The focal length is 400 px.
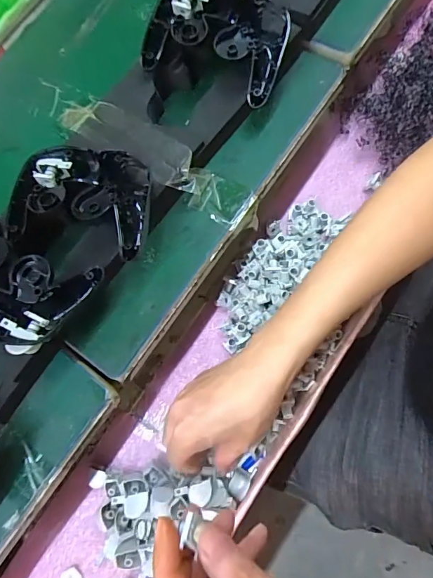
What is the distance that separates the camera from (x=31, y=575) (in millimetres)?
422

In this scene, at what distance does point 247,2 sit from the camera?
39.7cm

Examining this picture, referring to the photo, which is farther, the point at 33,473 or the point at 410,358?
the point at 410,358

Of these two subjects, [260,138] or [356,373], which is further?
[356,373]

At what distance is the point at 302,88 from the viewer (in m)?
0.43

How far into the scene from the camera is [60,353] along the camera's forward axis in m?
0.39

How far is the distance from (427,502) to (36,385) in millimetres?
415

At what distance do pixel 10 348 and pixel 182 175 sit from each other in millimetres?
213

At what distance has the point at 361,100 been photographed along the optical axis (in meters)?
0.49

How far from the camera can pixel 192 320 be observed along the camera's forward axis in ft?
1.56

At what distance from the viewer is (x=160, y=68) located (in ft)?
1.37

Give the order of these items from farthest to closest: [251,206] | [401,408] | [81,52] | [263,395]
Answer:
[81,52] > [401,408] > [251,206] > [263,395]

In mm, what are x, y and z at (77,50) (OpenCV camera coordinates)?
(-175, -300, 510)

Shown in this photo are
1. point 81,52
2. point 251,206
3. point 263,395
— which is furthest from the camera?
point 81,52

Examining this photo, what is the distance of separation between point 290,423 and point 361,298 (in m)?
0.16

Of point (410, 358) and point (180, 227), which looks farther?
point (410, 358)

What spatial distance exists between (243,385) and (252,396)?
1.2 centimetres

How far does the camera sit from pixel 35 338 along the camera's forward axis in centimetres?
32.6

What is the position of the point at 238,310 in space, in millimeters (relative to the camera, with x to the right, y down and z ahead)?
(25, 23, 445)

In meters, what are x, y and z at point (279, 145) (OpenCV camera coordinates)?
(0.066, -0.149, 0.416)

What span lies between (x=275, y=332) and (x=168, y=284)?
4.47 inches

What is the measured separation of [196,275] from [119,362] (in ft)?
0.35

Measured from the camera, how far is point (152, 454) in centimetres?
43.7
